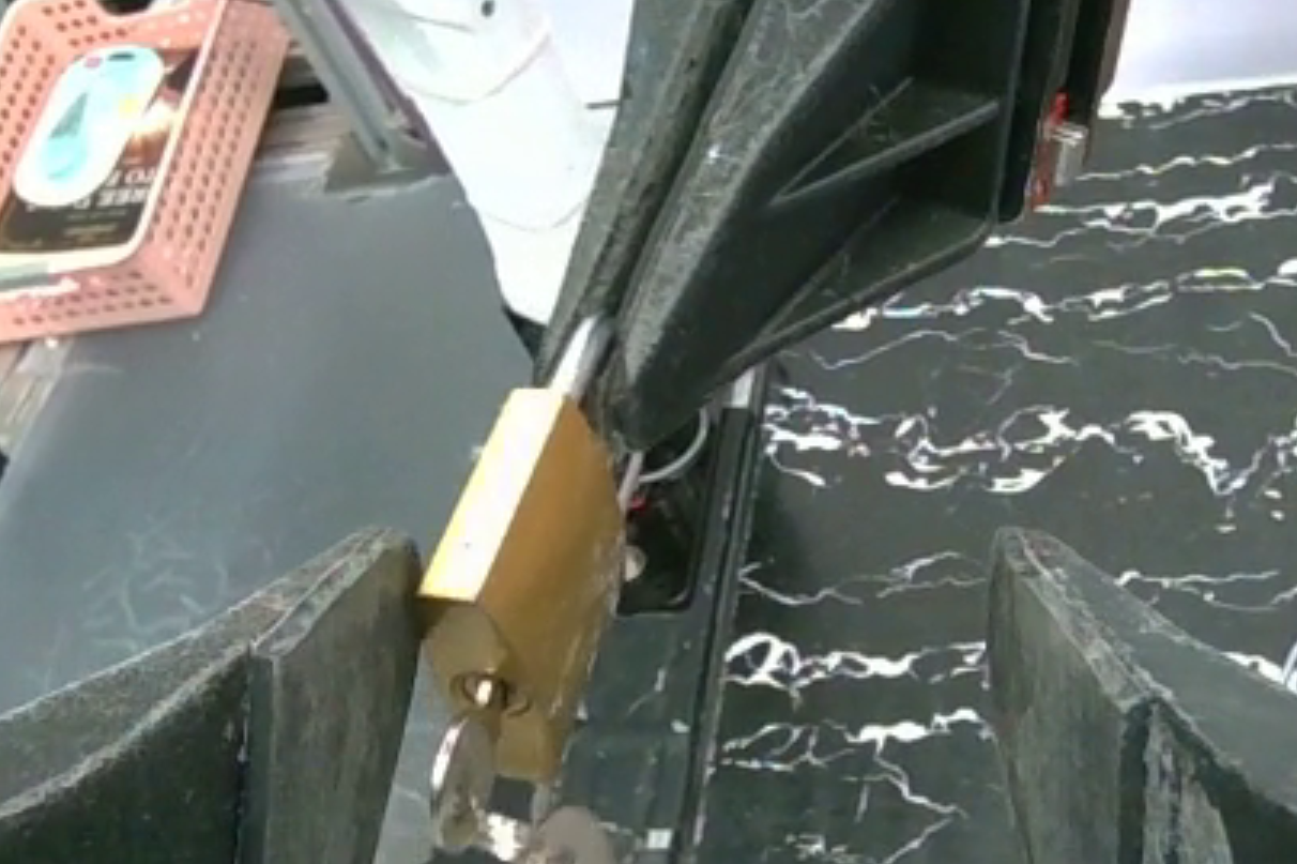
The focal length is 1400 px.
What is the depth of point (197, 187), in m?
0.95
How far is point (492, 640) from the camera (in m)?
0.17
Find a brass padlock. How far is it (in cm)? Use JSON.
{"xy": [524, 573], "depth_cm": 17.3}
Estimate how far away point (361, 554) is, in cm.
13.2
